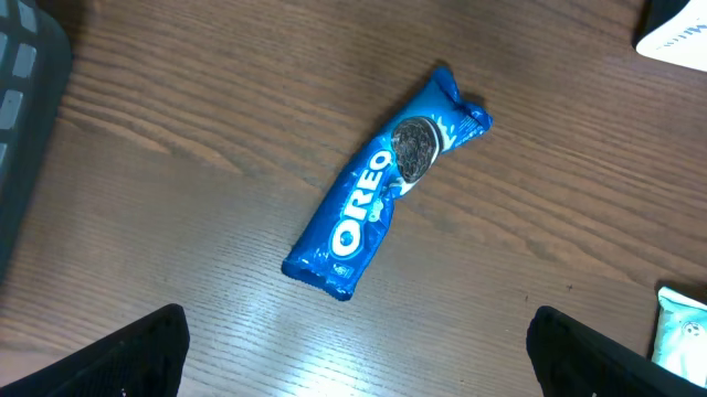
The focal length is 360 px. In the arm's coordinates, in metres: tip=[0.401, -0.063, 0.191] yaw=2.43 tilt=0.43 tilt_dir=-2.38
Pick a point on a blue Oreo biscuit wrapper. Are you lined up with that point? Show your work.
Blue Oreo biscuit wrapper: pixel (438, 121)
Where the gripper would land: (344, 237)
Gap right in the picture ≈ 0.067 m
Gap up in the picture ≈ 0.086 m
Picture right, in the arm's axes = (cos(yaw), sin(yaw)) = (cos(2.43), sin(2.43)) = (-0.757, 0.653)
Picture up, in the arm's axes = (-sin(yaw), cos(yaw)) = (-0.653, -0.757)
Move = gap right × picture right + gap up × picture up = 0.067 × (-0.757, 0.653) + 0.086 × (-0.653, -0.757) = (-0.107, -0.021) m
Goal = tip + move = (0.401, -0.063) + (-0.107, -0.021) = (0.294, -0.084) m
Length of the move = √((-0.107)² + (-0.021)²) = 0.109 m
Lined up (within 0.02 m)? 0.109 ≥ 0.02, so no
